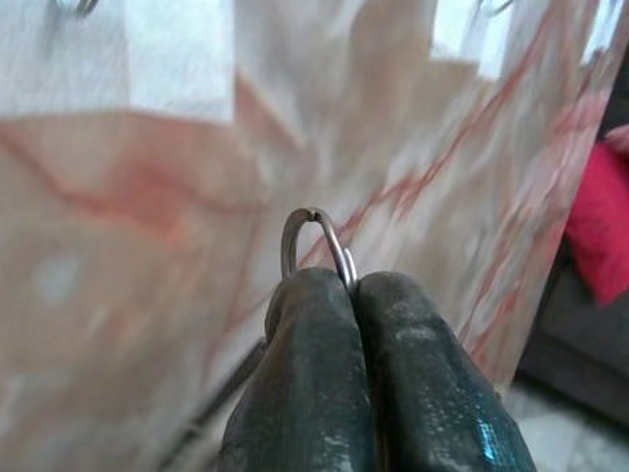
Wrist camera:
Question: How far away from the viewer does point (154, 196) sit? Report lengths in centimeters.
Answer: Roughly 12.8 centimeters from the viewpoint.

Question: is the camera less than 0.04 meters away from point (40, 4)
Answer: Nope.

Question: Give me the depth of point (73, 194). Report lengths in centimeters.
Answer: Around 11.2 centimeters.

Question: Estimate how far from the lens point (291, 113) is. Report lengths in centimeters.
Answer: Roughly 16.0 centimeters.

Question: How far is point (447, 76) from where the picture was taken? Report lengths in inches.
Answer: Depth: 9.4 inches.

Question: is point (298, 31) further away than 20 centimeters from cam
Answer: Nope.

